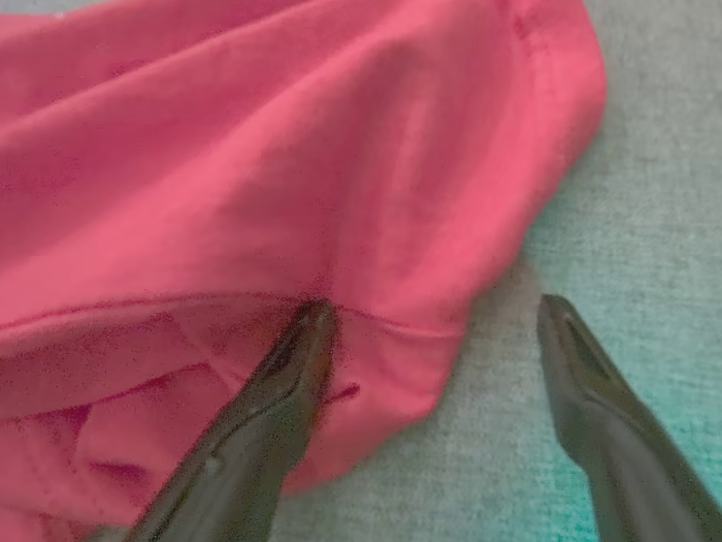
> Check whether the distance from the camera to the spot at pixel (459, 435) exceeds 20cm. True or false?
false
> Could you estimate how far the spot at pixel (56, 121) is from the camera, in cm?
10.3
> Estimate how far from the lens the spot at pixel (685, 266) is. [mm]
103
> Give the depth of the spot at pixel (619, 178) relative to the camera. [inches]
4.5
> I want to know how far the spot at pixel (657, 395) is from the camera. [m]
0.094
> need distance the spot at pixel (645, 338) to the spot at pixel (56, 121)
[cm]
12.4
